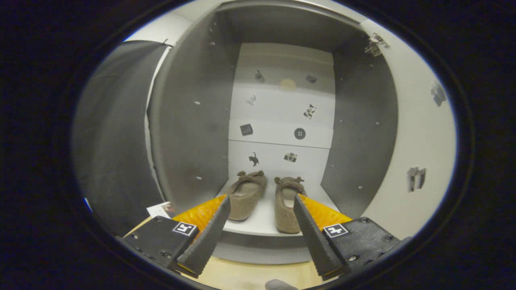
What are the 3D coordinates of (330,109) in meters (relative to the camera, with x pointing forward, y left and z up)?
(0.379, -0.230, 0.145)

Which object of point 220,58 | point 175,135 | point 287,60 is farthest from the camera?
point 287,60

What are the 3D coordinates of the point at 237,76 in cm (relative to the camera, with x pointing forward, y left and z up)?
(38.1, 8.3, 27.8)

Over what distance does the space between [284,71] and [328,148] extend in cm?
33.9

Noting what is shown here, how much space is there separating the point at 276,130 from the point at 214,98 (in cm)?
22.0

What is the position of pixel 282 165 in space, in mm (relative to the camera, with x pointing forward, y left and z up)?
(425, -67, -71)

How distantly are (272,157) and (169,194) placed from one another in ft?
1.09

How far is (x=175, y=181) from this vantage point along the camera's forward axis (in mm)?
162

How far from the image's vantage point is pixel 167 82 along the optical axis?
115 mm

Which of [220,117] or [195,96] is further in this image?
[220,117]

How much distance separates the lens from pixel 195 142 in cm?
22.2

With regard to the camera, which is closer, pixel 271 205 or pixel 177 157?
pixel 177 157

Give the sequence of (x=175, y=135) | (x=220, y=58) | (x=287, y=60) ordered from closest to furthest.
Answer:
(x=175, y=135) → (x=220, y=58) → (x=287, y=60)

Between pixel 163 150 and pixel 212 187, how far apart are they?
7.98 inches

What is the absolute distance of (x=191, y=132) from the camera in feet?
0.67

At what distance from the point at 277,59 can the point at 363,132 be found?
1.301 ft

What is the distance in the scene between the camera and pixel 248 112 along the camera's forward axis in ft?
1.32

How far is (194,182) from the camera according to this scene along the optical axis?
8.62 inches

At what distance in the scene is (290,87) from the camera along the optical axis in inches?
14.97

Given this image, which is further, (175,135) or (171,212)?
(171,212)

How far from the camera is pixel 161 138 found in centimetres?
13.2

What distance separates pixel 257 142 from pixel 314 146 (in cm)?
18.9

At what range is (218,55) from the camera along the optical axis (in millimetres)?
228
